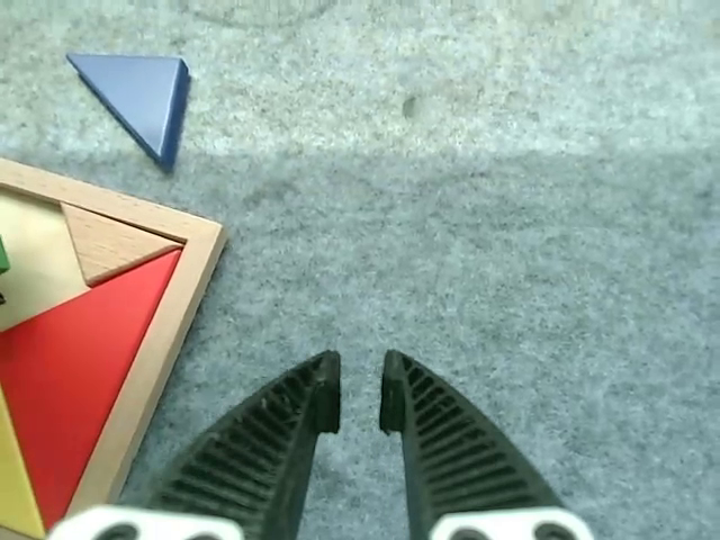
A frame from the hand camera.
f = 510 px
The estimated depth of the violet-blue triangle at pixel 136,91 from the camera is 19.7 cm.
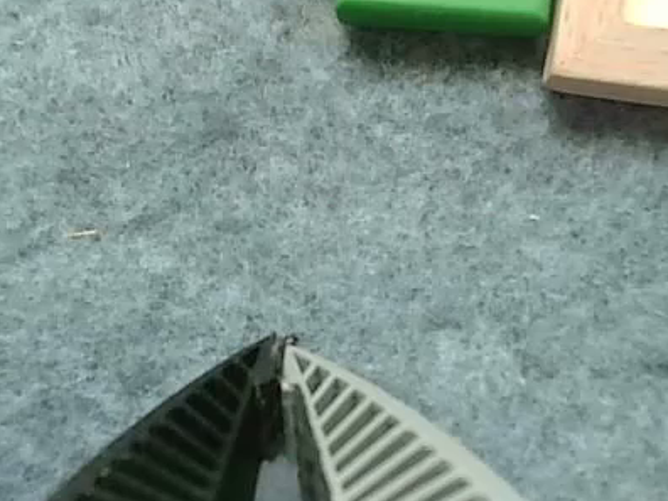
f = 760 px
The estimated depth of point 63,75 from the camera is 13.9 cm.
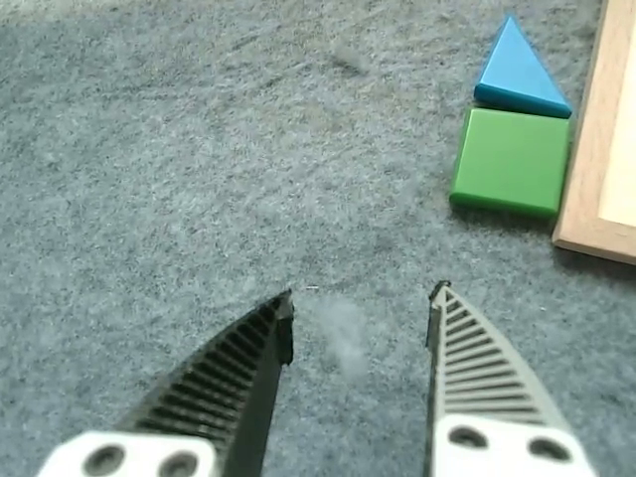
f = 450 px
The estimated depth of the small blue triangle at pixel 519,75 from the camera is 16.2 cm.
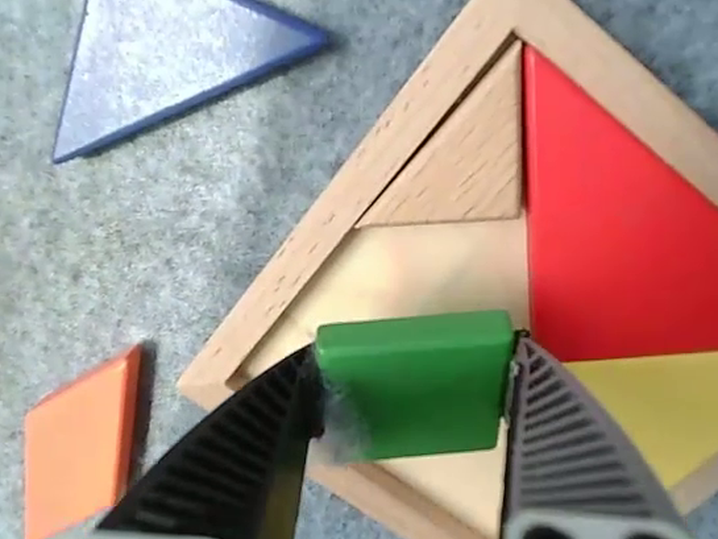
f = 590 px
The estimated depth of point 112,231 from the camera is 14.3 cm.
